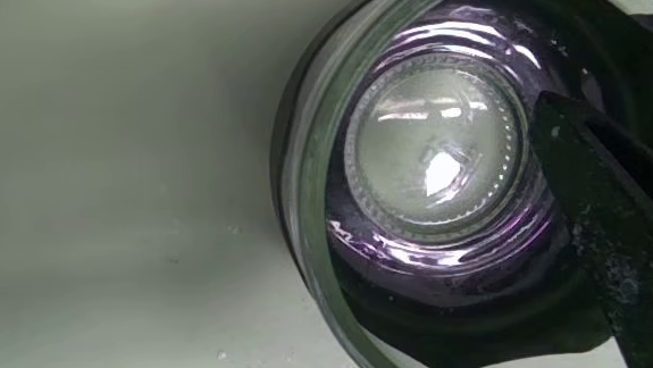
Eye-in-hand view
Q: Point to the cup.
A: column 444, row 157
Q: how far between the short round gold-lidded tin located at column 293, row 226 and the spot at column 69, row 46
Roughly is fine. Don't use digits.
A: Not in this picture.
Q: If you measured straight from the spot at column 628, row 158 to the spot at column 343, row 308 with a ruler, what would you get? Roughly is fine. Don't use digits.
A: Five centimetres.
